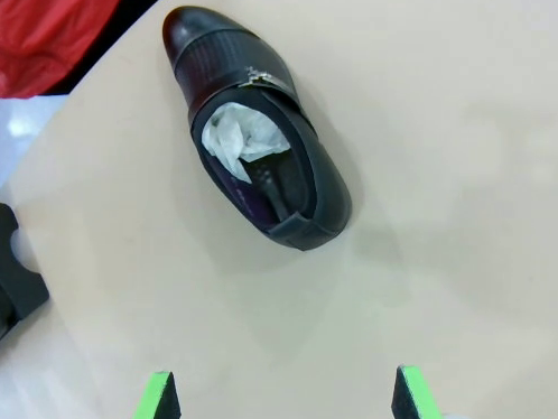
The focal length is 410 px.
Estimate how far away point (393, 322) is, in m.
0.350
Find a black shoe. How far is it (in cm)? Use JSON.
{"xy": [214, 81], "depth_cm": 28.9}
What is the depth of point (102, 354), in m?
0.488
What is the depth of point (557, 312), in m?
0.294
